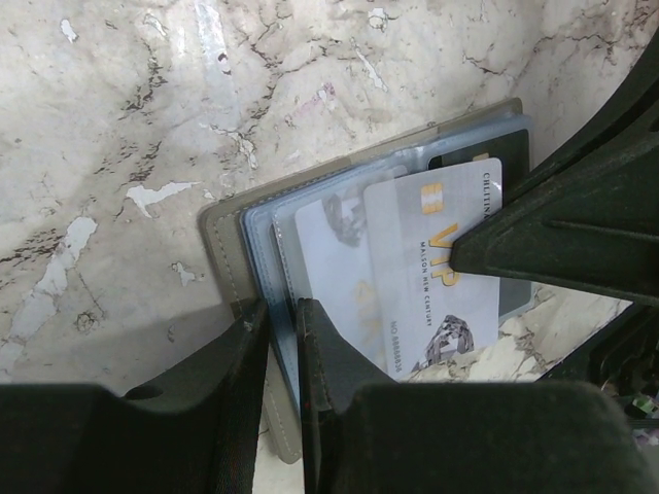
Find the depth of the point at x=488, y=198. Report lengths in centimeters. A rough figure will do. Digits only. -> 17
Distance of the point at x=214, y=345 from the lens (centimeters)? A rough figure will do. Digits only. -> 10
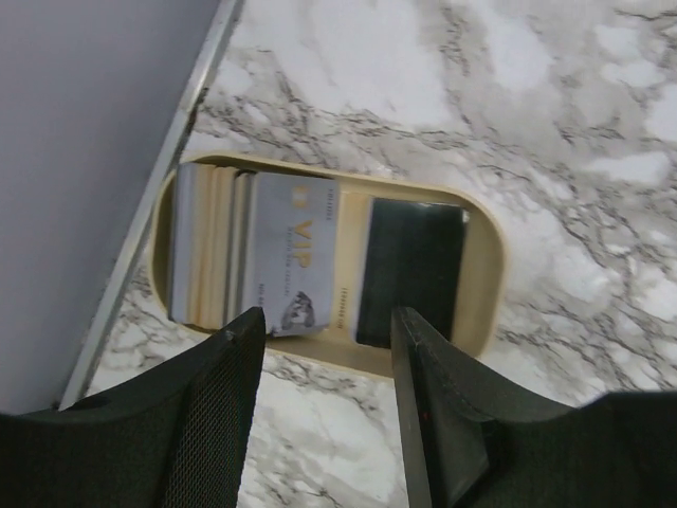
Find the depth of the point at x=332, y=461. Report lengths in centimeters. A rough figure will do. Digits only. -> 29
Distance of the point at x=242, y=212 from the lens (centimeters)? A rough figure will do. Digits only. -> 24
